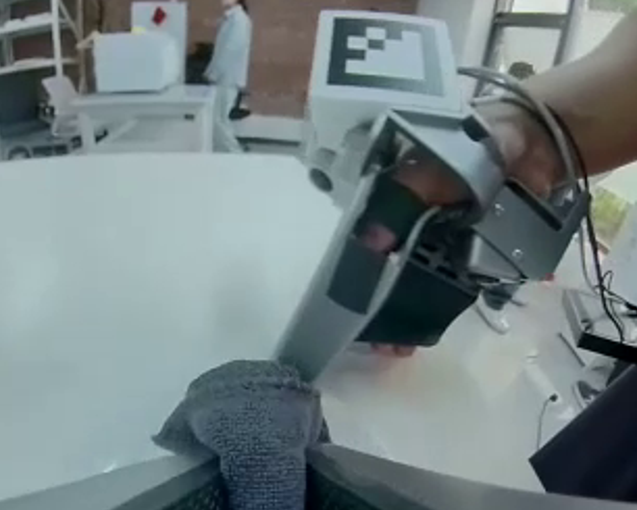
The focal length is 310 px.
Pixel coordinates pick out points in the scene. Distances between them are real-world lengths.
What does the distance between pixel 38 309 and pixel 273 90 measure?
441.5 centimetres

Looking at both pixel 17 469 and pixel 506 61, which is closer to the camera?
pixel 17 469

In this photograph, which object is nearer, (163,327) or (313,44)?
(163,327)

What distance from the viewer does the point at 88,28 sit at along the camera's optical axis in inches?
106.31

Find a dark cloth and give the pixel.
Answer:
(250, 404)

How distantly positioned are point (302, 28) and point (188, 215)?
4.341 m

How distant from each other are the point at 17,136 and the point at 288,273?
3.912 metres

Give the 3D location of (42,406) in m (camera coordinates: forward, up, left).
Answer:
(0.127, -0.087, 0.158)

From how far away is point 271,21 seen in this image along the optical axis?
3491 millimetres

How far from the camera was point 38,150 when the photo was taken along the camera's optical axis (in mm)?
2631

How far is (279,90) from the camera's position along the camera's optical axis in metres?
4.000

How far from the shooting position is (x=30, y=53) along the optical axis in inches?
101.54

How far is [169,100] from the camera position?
123.0cm

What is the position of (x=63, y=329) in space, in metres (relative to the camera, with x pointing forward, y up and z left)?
(0.176, -0.051, 0.181)

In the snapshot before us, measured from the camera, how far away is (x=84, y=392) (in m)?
0.145

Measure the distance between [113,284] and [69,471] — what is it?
6.18 inches

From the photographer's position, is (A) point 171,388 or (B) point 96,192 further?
(B) point 96,192

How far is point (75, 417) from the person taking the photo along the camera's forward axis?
5.16 inches
